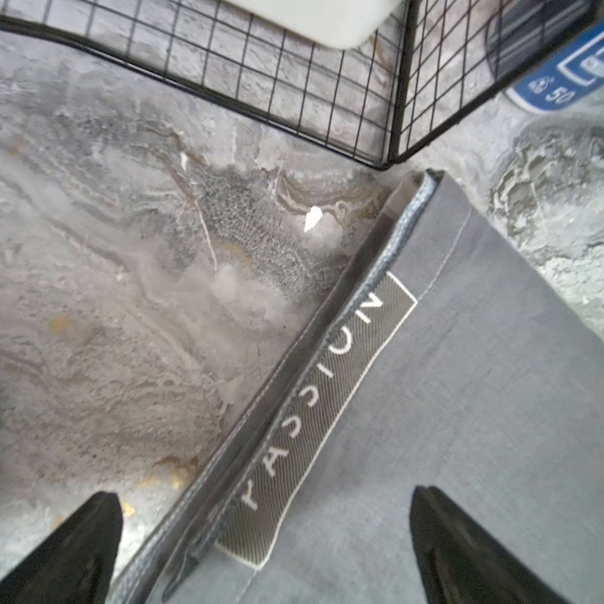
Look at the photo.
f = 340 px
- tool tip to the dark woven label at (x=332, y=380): 6 centimeters
